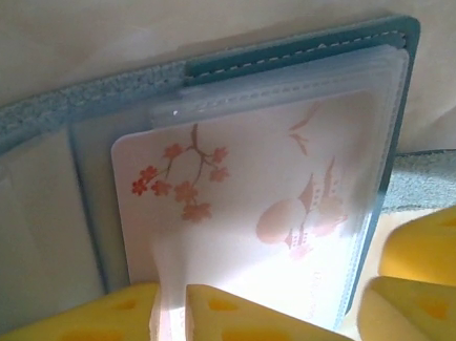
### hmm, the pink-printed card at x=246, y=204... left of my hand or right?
right

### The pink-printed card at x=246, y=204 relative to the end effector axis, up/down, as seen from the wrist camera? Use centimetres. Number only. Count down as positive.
-2.2

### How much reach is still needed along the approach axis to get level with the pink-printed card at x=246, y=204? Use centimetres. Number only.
0.7

